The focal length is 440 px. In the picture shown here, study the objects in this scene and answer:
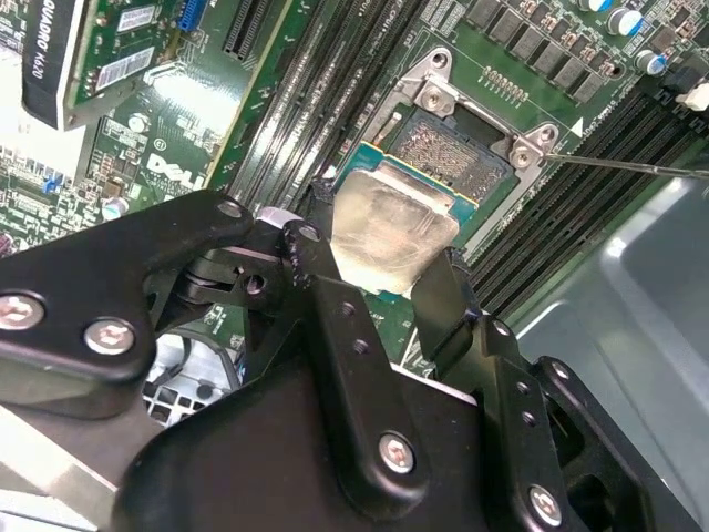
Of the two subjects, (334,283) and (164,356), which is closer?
(334,283)

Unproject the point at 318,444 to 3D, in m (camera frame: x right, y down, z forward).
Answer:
(-0.005, 0.027, 0.065)

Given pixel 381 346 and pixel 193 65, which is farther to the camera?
pixel 193 65

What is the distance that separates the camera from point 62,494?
2.20 inches

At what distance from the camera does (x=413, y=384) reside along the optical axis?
0.087 m

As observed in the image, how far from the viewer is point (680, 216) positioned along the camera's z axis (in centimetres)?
18.9

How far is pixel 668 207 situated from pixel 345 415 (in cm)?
20.0

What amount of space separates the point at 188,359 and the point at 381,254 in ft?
0.611

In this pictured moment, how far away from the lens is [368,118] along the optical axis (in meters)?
0.178

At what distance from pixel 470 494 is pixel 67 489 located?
0.058 meters

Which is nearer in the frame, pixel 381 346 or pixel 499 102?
pixel 381 346

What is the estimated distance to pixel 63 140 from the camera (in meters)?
0.176

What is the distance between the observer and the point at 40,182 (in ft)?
0.647

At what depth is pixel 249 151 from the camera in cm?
18.4

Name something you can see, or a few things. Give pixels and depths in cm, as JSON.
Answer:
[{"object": "cpu", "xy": [390, 227], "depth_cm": 14.6}]

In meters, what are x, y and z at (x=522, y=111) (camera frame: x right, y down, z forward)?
(0.069, -0.062, 0.176)

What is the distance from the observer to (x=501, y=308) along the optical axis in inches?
9.28

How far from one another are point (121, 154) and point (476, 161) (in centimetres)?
15.3
